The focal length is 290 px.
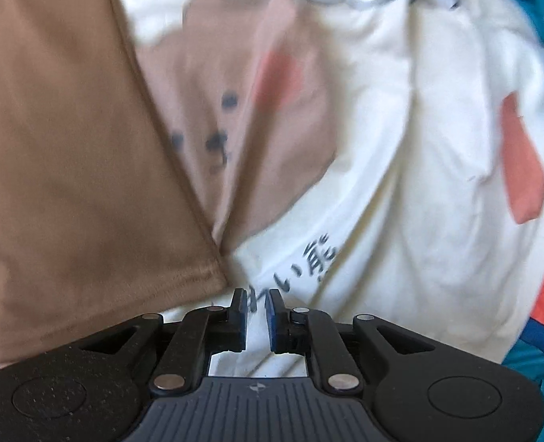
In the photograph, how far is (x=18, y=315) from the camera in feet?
0.51

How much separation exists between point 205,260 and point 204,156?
2.58 inches

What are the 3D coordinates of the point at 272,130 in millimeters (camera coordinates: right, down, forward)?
(1, -56, 176)

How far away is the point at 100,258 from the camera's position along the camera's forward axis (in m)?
0.18

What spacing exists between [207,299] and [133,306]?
4.8 centimetres

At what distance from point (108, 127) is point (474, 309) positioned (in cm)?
30.2

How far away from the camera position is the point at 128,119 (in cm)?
17.6

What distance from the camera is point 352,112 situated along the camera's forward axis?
180 millimetres

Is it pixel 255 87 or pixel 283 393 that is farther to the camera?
pixel 255 87

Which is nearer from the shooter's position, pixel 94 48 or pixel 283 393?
pixel 283 393

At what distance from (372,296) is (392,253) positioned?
32 millimetres

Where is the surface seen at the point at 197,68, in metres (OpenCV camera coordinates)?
(-0.049, -0.103, 0.176)

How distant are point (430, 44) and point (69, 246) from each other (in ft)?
1.00

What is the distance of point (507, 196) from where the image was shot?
0.554 feet

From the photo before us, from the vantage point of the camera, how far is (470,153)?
0.552 ft

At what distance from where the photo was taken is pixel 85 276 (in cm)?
17.8

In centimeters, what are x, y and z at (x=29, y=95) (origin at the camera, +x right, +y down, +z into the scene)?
(-19.7, -10.5, 16.4)

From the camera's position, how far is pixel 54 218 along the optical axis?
6.86 inches

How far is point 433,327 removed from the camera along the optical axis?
183 mm

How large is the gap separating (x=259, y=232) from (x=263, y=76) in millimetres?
99

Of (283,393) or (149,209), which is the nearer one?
(283,393)
